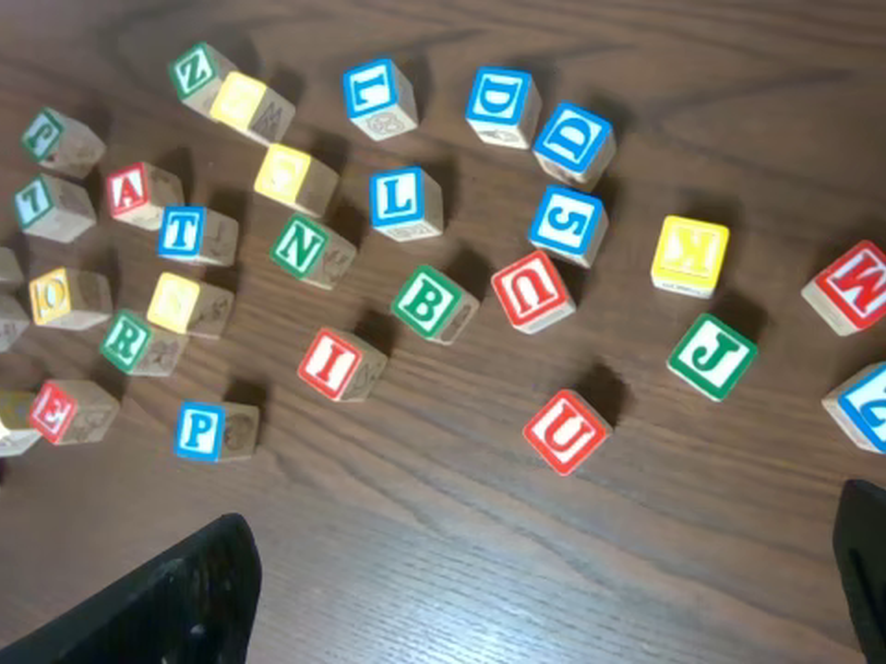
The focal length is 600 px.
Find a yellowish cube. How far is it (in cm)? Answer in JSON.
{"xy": [693, 240], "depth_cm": 27.9}
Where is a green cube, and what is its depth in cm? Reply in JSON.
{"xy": [713, 353], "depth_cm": 27.1}
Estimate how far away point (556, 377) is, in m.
0.318
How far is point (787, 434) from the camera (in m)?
0.287
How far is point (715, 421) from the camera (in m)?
0.296
